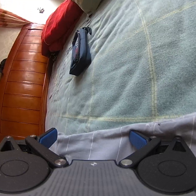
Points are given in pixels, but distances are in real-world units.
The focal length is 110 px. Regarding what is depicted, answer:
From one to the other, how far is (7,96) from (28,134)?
1.322 ft

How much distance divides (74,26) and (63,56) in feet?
0.691

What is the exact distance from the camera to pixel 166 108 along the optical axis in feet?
0.367

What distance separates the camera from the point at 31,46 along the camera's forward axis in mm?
991

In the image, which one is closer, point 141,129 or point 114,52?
point 141,129

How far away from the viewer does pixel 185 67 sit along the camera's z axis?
0.315 feet

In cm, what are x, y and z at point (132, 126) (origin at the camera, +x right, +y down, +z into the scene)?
(4.6, 3.7, 14.0)

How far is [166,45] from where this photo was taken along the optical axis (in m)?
0.118

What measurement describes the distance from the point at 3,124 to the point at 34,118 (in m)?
0.325

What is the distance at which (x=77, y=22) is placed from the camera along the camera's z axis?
57.5 cm

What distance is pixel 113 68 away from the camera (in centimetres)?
21.1

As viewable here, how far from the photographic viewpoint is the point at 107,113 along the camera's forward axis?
0.669 ft

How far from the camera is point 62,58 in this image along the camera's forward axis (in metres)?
0.679

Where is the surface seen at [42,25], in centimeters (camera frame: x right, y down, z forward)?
(-69.4, -94.5, 109.8)

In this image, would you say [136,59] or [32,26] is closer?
[136,59]

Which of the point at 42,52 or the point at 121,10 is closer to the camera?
the point at 121,10

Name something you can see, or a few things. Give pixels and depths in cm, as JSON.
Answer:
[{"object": "grey striped garment", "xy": [170, 128], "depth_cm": 9.5}, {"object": "green blanket", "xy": [143, 68], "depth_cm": 15.0}, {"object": "dark blue pouch", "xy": [80, 53], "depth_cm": 30.4}]

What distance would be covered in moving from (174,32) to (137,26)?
0.269 ft
